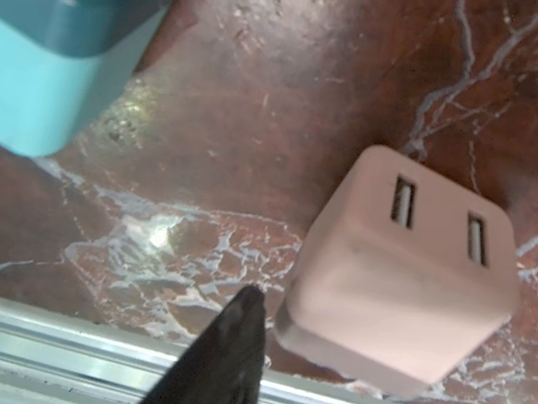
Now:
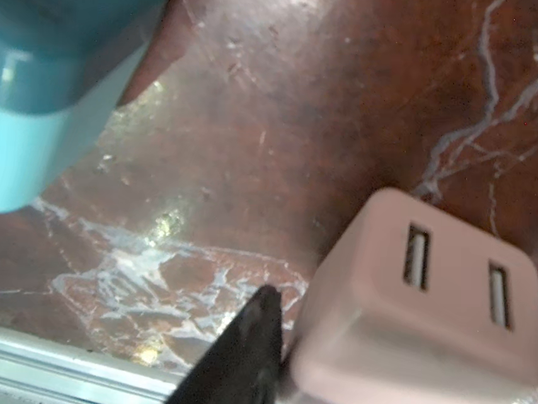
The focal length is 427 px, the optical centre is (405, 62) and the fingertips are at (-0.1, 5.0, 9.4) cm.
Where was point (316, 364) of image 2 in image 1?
[314, 295]
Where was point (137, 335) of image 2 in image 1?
[142, 305]
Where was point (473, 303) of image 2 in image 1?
[454, 244]
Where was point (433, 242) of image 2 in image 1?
[418, 191]
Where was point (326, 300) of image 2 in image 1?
[321, 241]
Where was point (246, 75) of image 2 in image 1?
[251, 41]
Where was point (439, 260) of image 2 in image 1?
[423, 207]
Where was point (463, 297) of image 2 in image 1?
[445, 239]
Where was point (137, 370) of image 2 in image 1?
[141, 342]
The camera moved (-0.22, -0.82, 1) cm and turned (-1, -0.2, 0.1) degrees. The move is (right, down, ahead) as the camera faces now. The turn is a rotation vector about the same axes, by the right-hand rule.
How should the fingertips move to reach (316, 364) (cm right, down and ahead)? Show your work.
Match in image 1: (314, 295)
Lens distortion: small
With the camera's turn undone = (314, 295) rotated by (1, 0.2, -0.1) degrees = (317, 285)
Disparity in y = 285 - 364 = -79 px
Pixels from centre = 285 - 62 = 223 px
Depth = (focal length · move down - pixels from centre · move ahead) / disparity = (427 · (-0.82) - 223 · 1) / (-79) = (-350.14 - 223) / (-79) = -573.14 / (-79) = 7.3 cm
Right of the camera ≈ -1.5 cm
Down from the camera ≈ 4.8 cm
From the fingertips = (right, down, depth) - fingertips = (-1.5, 4.8, 7.3) - (-0.1, 5.0, 9.4) = (-1.4, -0.2, -2.1) cm
Between the fingers? maybe
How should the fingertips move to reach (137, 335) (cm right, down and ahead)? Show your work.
Match in image 1: (142, 305)
Lens distortion: small
With the camera's turn undone = (142, 305) rotated by (1, 0.2, -0.1) degrees = (147, 295)
Disparity in y = 295 - 335 = -40 px
Pixels from centre = 295 - 62 = 233 px
Depth = (focal length · move down - pixels from centre · move ahead) / disparity = (427 · (-0.82) - 233 · 1) / (-40) = (-350.14 - 233) / (-40) = -583.14 / (-40) = 14.6 cm
Right of the camera ≈ -9.2 cm
Down from the camera ≈ 8.7 cm
From the fingertips = (right, down, depth) - fingertips = (-9.2, 8.7, 14.6) - (-0.1, 5.0, 9.4) = (-9.1, 3.7, 5.2) cm
Between the fingers? no
